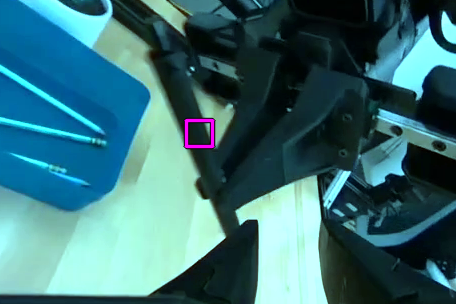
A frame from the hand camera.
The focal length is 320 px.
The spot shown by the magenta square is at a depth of 11.7 cm.
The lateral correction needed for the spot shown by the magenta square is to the left.
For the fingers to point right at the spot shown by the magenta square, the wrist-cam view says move up.
